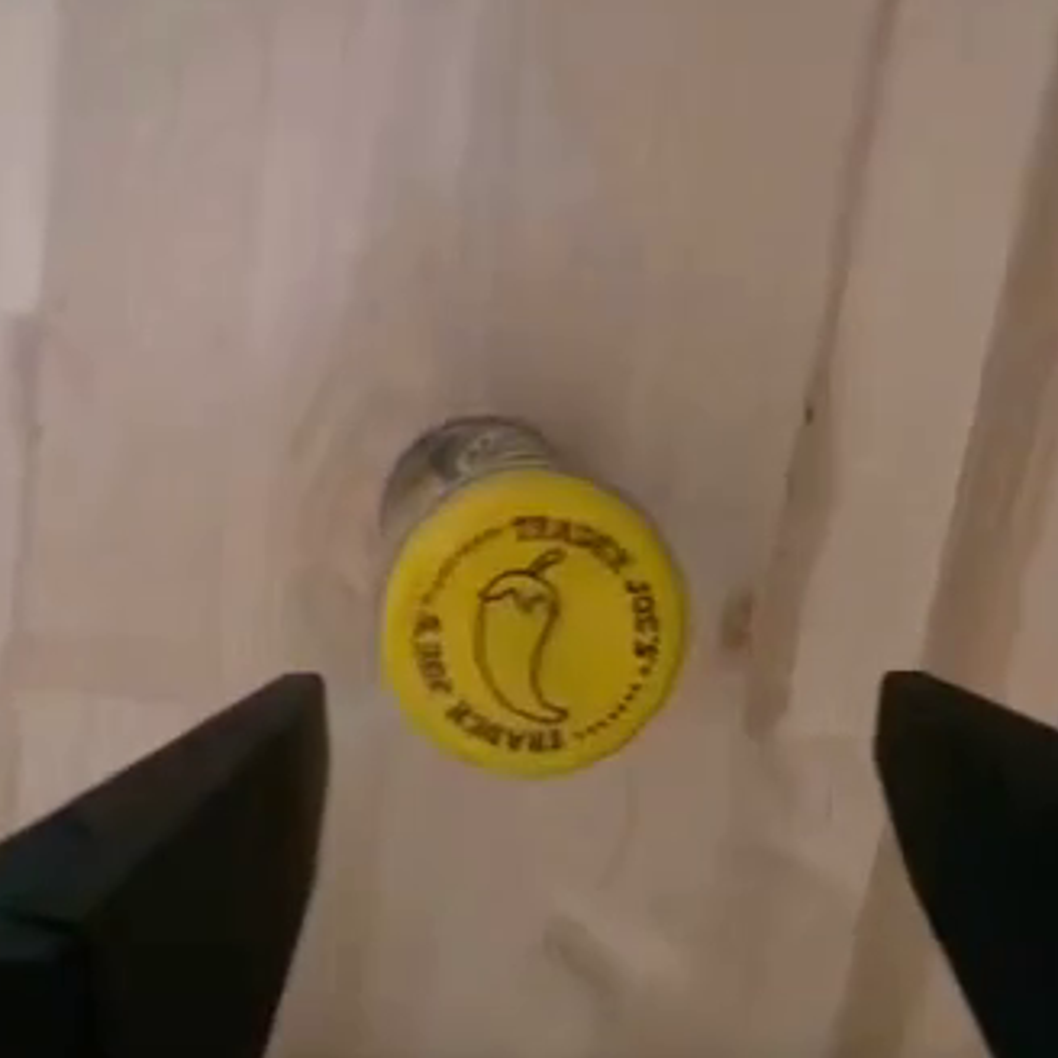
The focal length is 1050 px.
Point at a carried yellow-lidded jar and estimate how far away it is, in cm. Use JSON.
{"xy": [537, 585], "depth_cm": 15.6}
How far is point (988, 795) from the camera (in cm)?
8.4
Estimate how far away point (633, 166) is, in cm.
25.0
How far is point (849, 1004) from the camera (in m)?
0.30
